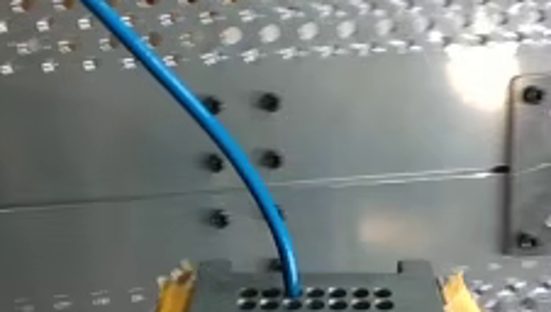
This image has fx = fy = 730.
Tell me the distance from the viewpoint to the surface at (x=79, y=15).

37.2 centimetres

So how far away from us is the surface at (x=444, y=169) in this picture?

39.8 centimetres

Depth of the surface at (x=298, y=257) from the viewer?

40.0 centimetres

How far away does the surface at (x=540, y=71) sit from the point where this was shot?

39.2 centimetres

